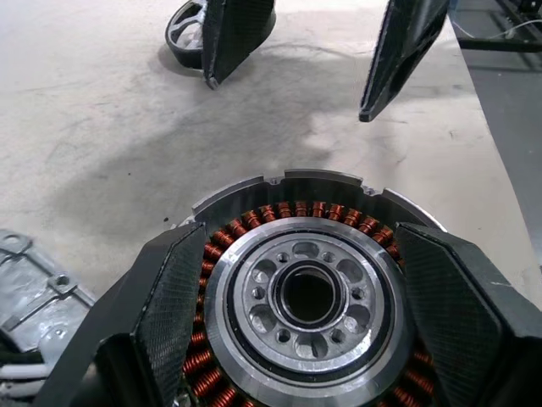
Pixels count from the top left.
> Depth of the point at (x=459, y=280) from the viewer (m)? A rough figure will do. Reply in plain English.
The depth of the point at (x=459, y=280) is 0.07 meters.
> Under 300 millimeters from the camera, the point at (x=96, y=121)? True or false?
True
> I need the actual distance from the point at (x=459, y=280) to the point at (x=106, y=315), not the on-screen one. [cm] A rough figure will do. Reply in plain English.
Between the point at (x=459, y=280) and the point at (x=106, y=315), the distance is 7 centimeters.
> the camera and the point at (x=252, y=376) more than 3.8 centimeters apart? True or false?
True
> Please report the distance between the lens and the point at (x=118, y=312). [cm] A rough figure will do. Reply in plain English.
The point at (x=118, y=312) appears at a camera distance of 6 centimeters.
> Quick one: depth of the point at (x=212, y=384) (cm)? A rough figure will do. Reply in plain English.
Relative to the camera, the point at (x=212, y=384) sits at a depth of 9 centimeters.
